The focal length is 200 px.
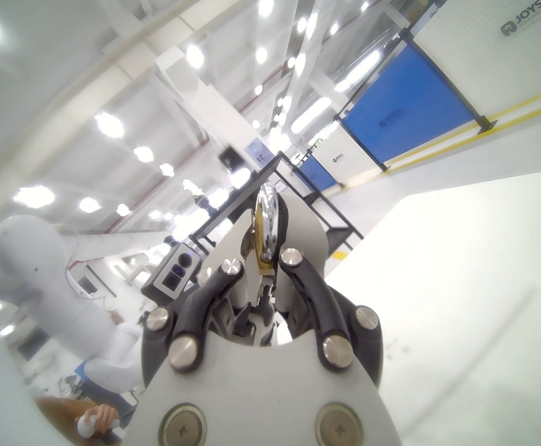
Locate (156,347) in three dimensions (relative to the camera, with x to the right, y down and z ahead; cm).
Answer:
(-3.8, 4.5, 6.5)

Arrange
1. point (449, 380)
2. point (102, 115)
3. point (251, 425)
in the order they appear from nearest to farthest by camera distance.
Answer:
point (251, 425) → point (449, 380) → point (102, 115)

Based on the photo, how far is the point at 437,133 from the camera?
2.16 meters

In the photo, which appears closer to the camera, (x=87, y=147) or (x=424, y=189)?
(x=424, y=189)

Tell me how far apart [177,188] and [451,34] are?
528.0 cm

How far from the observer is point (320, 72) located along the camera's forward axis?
464.7 centimetres

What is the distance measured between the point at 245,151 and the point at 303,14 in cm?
282.3

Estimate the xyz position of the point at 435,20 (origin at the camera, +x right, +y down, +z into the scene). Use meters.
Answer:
(1.301, -1.497, 1.414)

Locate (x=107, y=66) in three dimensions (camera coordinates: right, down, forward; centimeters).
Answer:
(-174.1, -156.6, 203.4)

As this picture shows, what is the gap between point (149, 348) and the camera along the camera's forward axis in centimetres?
6.4

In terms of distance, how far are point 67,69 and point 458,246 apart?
10.993 ft

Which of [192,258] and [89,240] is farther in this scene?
[89,240]

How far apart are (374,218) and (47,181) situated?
4.25 m

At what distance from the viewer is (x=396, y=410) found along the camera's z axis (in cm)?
22.2

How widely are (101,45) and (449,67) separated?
11.277 feet

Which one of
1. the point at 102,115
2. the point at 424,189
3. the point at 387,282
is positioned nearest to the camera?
the point at 387,282

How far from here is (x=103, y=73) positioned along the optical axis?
2.03 m

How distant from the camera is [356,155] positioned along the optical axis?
3331 mm

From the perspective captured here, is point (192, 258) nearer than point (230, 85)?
Yes

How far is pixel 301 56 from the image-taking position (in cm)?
393.0

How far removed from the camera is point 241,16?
2.66 metres

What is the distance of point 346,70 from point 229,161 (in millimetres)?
4123

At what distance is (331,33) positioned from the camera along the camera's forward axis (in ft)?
13.07
